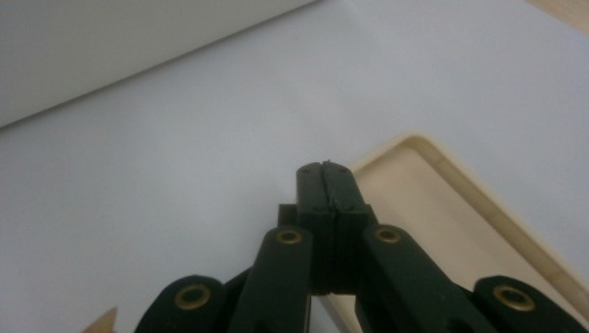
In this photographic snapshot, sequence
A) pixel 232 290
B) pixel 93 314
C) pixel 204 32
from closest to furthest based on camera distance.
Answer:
pixel 232 290 → pixel 93 314 → pixel 204 32

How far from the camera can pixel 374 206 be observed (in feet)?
0.43

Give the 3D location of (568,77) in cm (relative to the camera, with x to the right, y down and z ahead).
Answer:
(16.4, -5.4, 17.9)

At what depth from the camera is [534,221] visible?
0.433 feet

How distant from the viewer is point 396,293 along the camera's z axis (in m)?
0.05

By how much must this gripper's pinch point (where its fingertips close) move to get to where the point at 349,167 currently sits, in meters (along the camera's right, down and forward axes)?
(0.017, -0.008, 0.026)

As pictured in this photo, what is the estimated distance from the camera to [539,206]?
0.14 meters

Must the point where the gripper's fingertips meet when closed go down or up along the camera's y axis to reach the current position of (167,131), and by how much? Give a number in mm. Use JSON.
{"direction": "up", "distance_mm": 26}

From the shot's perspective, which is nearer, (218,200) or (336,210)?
(336,210)

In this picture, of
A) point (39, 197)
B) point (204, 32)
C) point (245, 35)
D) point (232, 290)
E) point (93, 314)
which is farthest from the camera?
point (245, 35)

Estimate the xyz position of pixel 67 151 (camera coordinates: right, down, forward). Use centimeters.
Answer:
(-10.6, -0.7, 14.0)

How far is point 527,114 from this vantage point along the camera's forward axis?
16.3 centimetres

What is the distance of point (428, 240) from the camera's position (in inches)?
4.92

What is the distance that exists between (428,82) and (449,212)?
8.0cm

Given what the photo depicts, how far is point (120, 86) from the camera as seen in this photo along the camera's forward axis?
0.16 metres

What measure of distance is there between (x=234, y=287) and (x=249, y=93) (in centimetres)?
11.7

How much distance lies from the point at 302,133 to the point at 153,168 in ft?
0.23

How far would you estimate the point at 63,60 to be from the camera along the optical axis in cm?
12.9

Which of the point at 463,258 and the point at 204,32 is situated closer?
the point at 463,258

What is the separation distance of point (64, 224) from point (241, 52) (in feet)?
0.40

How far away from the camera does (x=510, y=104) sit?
0.17 metres

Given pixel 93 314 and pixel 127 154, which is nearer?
pixel 93 314

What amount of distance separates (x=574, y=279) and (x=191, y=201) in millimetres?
146

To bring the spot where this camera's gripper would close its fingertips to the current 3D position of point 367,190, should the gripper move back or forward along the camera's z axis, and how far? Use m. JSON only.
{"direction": "forward", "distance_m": 0.022}

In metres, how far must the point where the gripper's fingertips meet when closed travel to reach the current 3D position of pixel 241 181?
0.04

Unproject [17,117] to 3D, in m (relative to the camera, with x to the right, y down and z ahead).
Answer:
(-0.127, -0.023, 0.138)
